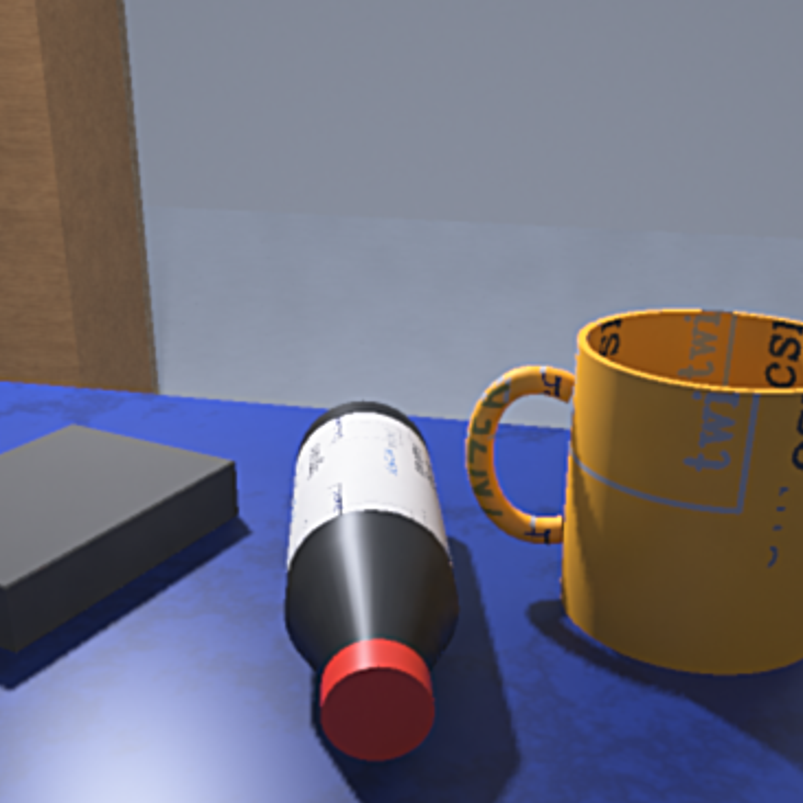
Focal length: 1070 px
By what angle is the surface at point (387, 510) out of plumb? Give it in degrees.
79
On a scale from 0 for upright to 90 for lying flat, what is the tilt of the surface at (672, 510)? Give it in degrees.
0
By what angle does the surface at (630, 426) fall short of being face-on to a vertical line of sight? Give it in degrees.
90
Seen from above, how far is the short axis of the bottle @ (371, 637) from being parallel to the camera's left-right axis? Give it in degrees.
3
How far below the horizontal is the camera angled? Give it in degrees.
19
